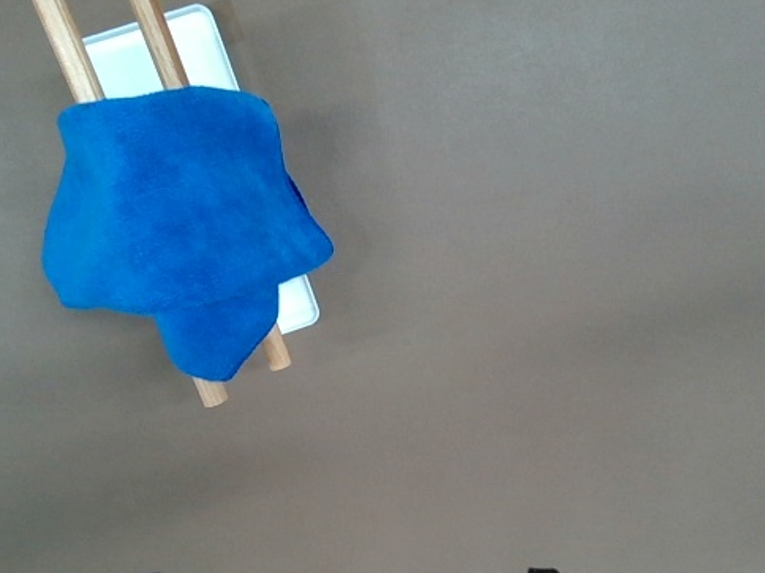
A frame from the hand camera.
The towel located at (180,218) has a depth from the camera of 33.1 centimetres.
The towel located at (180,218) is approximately 18.3 centimetres in width.
